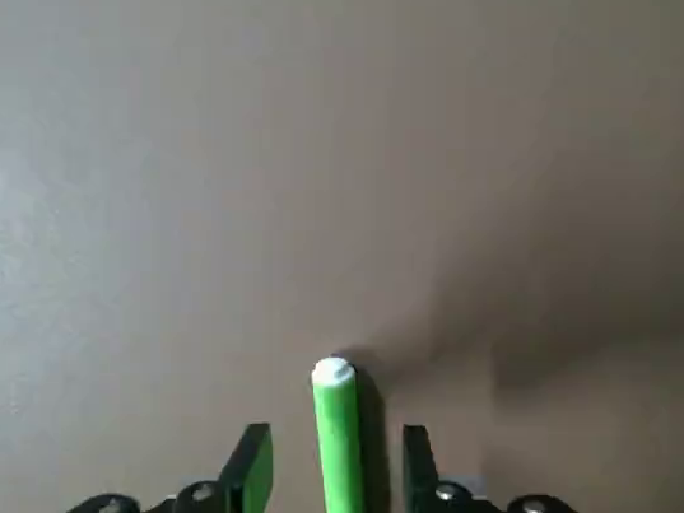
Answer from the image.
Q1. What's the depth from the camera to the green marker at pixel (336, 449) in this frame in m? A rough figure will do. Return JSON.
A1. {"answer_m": 0.17}

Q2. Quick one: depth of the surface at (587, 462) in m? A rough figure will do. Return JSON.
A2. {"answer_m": 0.18}

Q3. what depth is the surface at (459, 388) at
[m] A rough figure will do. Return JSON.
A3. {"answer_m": 0.18}

